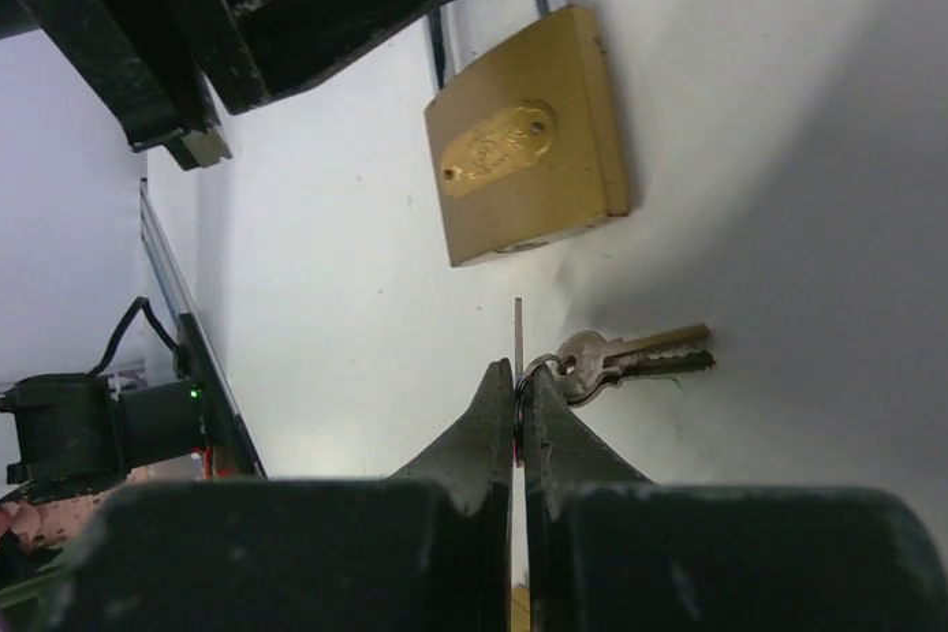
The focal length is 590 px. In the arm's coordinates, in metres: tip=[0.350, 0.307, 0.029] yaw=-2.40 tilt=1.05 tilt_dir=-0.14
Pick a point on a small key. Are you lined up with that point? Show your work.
Small key: at (604, 362)
Going straight down, the gripper lands at: (580, 358)
Error right in the image ≈ 0.018 m
Error up in the image ≈ 0.004 m
Image right, in the arm's axes = (cos(yaw), sin(yaw)) = (cos(-2.40), sin(-2.40)) = (-0.737, -0.675)
Image up, in the arm's axes = (-sin(yaw), cos(yaw)) = (0.675, -0.737)
Move = error right × image right + error up × image up = 0.018 × (-0.737, -0.675) + 0.004 × (0.675, -0.737) = (-0.011, -0.015) m
Goal = tip + move = (0.350, 0.307) + (-0.011, -0.015) = (0.339, 0.292) m
Length of the move = √((-0.011)² + (-0.015)²) = 0.019 m
Lined up (within 0.02 m)? 0.019 < 0.02, so yes
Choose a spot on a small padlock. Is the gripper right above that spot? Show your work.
Small padlock: at (519, 116)
Going straight down, the gripper lands at: (580, 358)
Error right in the image ≈ -0.006 m
Error up in the image ≈ 0.063 m
Image right, in the arm's axes = (cos(yaw), sin(yaw)) = (cos(-2.40), sin(-2.40)) = (-0.737, -0.675)
Image up, in the arm's axes = (-sin(yaw), cos(yaw)) = (0.675, -0.737)
Move = error right × image right + error up × image up = -0.006 × (-0.737, -0.675) + 0.063 × (0.675, -0.737) = (0.047, -0.042) m
Goal = tip + move = (0.350, 0.307) + (0.047, -0.042) = (0.397, 0.265) m
Length of the move = √(0.047² + (-0.042)²) = 0.063 m
Lined up (within 0.02 m)? 0.063 ≥ 0.02, so no
